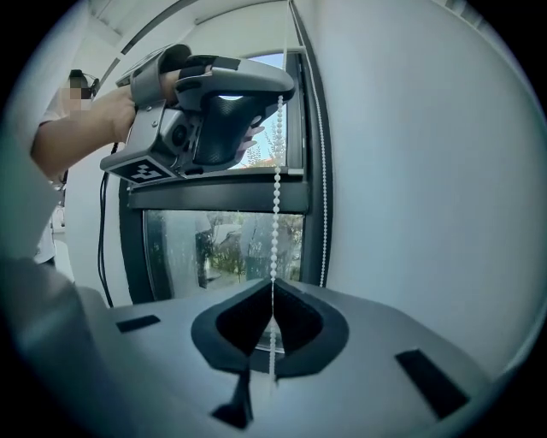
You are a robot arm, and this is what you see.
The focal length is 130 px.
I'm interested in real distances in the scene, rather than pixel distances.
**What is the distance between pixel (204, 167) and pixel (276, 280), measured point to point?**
120 mm

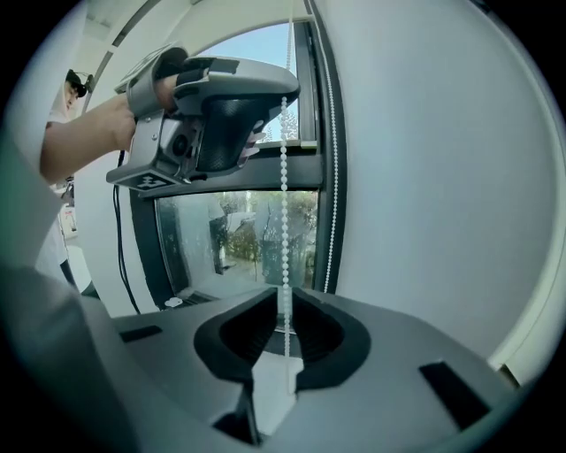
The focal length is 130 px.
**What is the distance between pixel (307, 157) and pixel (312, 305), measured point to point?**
266 mm

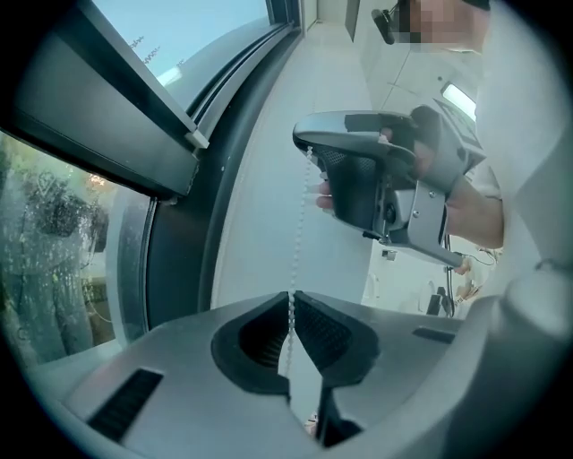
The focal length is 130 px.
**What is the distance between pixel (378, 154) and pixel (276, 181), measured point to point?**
146 mm

